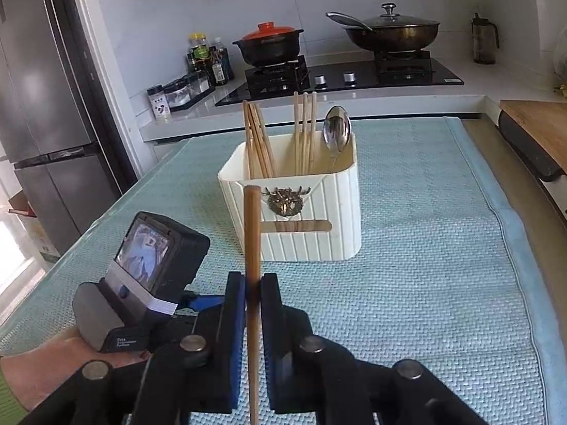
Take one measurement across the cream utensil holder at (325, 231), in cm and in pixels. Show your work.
Real size ~ 15.3 cm
Edges: (226, 203), (358, 193)
Apparent size = sqrt((358 - 226)**2 + (203 - 193)**2) = 132 px
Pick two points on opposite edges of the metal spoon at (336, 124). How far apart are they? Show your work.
Real size ~ 7.0 cm
Edges: (336, 105), (336, 158)
Apparent size = 158 - 105 = 53 px
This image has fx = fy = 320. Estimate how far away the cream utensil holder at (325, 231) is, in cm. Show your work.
Distance from the camera = focal length * real size / apparent size = 320 * 15.3 / 132 = 37.1 cm
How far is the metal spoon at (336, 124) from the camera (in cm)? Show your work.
Distance from the camera = focal length * real size / apparent size = 320 * 7.0 / 53 = 42.3 cm
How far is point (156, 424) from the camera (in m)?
0.048
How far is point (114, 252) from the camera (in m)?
0.510
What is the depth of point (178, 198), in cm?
62.4
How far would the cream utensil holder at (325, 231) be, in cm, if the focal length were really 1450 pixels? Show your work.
Distance from the camera = focal length * real size / apparent size = 1450 * 15.3 / 132 = 168.1 cm
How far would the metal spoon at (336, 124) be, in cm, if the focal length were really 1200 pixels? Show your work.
Distance from the camera = focal length * real size / apparent size = 1200 * 7.0 / 53 = 158.5 cm
